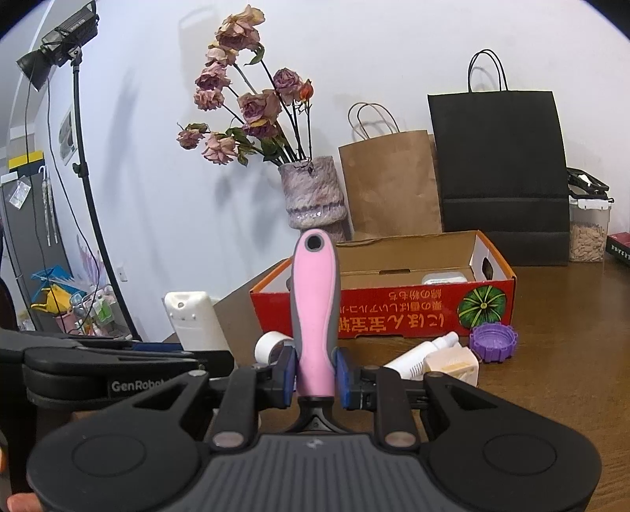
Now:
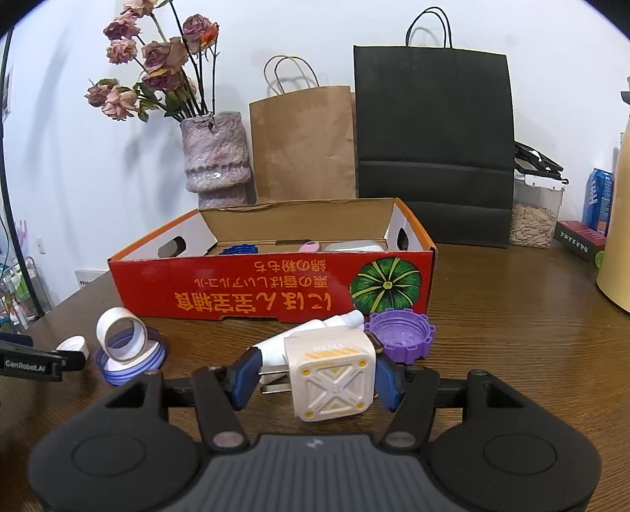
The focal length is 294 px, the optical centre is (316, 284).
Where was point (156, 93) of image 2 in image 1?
[249, 138]
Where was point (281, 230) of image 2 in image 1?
[384, 261]
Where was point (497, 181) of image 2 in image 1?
[555, 208]
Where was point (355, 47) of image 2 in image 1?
[429, 96]
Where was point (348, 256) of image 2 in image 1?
[457, 286]
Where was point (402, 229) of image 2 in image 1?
[486, 259]
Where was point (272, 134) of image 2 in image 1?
[364, 175]
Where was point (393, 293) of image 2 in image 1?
[487, 311]
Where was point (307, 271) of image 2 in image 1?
[428, 298]
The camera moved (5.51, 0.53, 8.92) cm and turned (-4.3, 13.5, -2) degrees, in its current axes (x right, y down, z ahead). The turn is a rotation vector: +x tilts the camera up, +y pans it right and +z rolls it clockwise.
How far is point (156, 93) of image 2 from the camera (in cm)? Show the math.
Match in image 1: (249, 138)
Lens distortion: too large to triangulate
Depth by eye ≈ 47.2 cm
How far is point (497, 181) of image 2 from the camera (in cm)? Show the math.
Match in image 1: (555, 208)
Lens distortion: too large to triangulate
Depth by eye ≈ 37.4 cm
